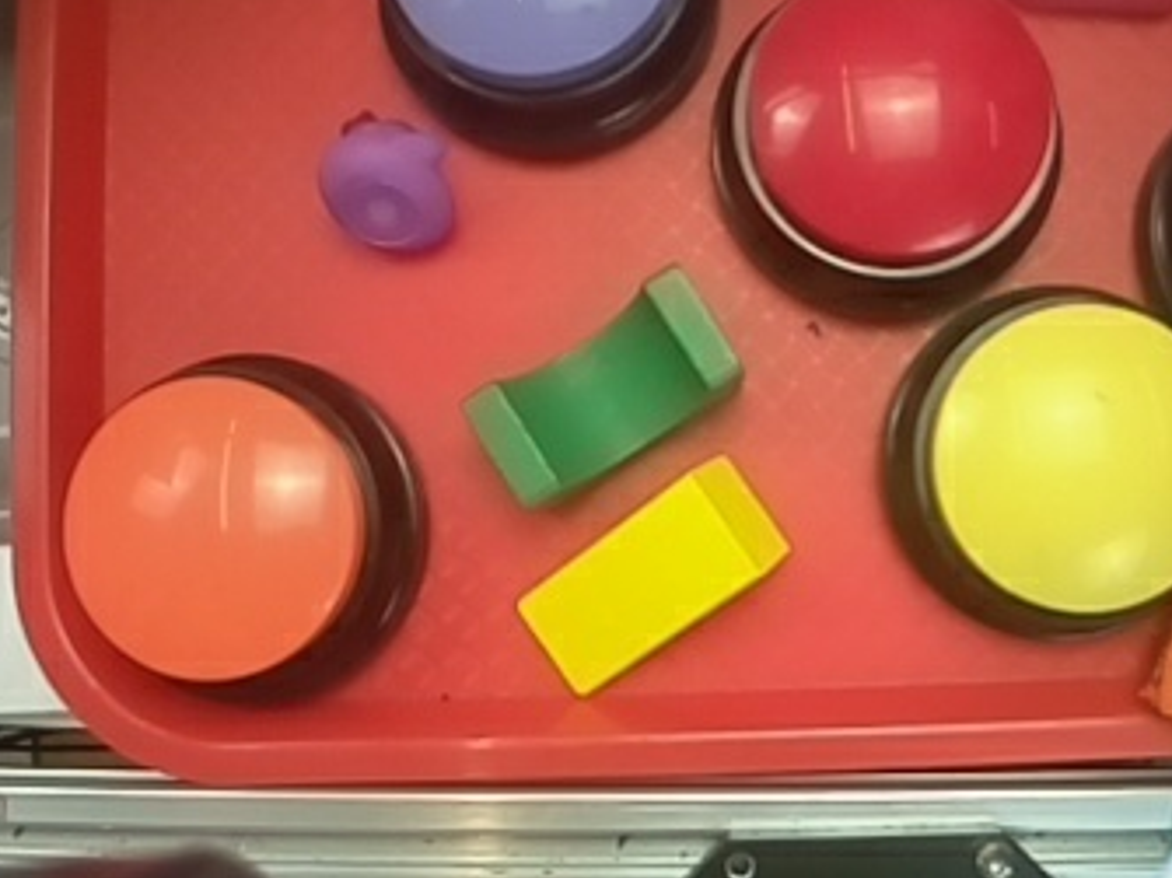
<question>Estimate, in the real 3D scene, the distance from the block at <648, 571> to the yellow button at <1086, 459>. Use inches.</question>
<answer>approx. 4.1 inches</answer>
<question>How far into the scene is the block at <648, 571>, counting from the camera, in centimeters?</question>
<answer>approx. 27.5 centimeters</answer>
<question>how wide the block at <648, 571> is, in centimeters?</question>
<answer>approx. 2.9 centimeters</answer>
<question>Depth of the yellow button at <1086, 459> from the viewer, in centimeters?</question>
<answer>approx. 25.6 centimeters</answer>
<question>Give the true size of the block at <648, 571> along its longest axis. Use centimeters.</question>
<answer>approx. 6.4 centimeters</answer>
